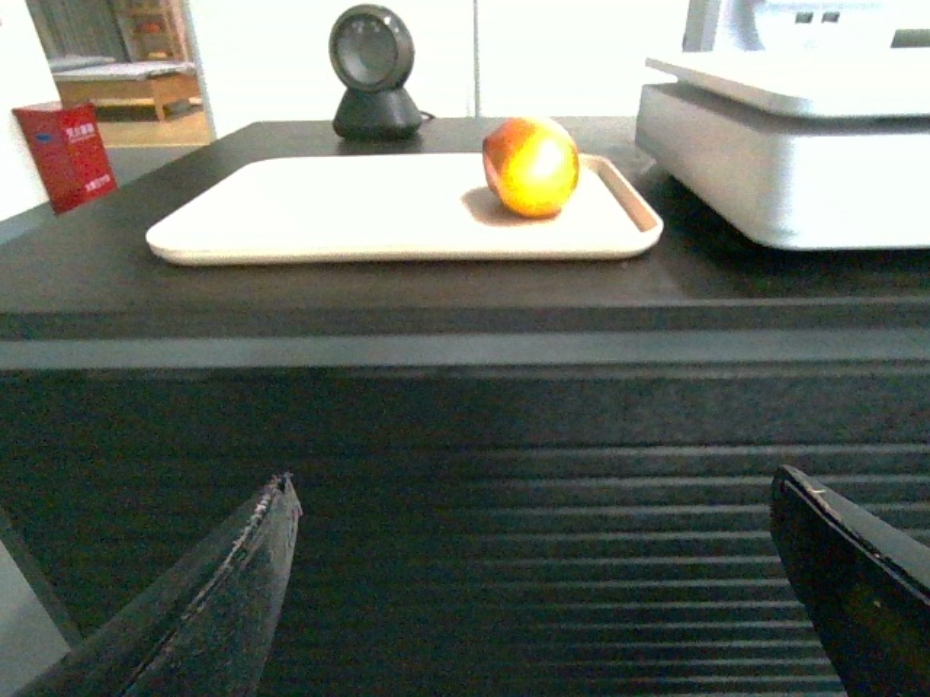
(1) Which direction, left or right, aligns the end effector with the white scale at (786, 160)?
Solution: Right, that's it.
(2) Is the gripper currently to the right of the dark red mango at (529, 166), so that it must move left?
Solution: Nope.
(3) up or down in the picture so the gripper points at the white scale at (786, 160)
Solution: Should be up.
(4) how far till the fingertips are even with the white scale at (786, 160)
(in cm) Roughly is fine.
Solution: 21 centimeters from the fingertips.
(5) From the camera, how far is the dark red mango at (529, 166) in cm? Roughly is fine.
Solution: 37 centimeters or so.
